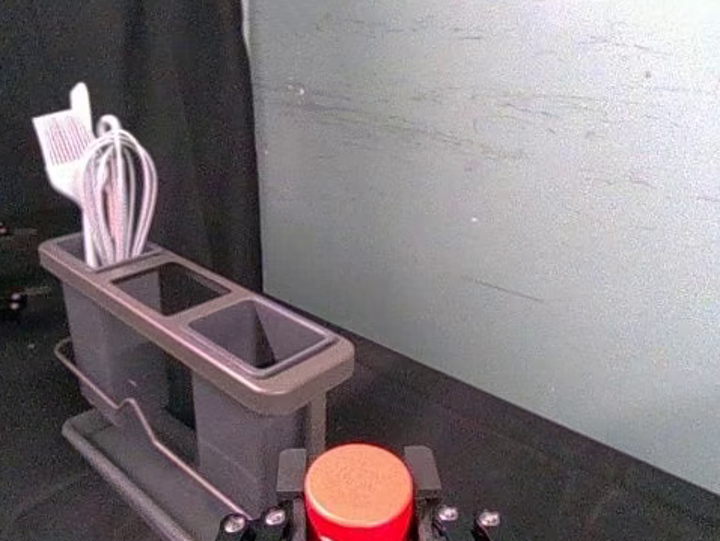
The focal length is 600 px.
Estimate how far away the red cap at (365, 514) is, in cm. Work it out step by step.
True span ≈ 2.3 cm
Opposite edges: (306, 514), (413, 514)
Span in pixels = 413 − 306 = 107 px
Depth = focal length × true span ÷ span in pixels = 600 × 2.3 ÷ 107 = 12.9 cm
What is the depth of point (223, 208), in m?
1.077
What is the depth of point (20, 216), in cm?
91.3
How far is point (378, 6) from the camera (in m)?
0.821
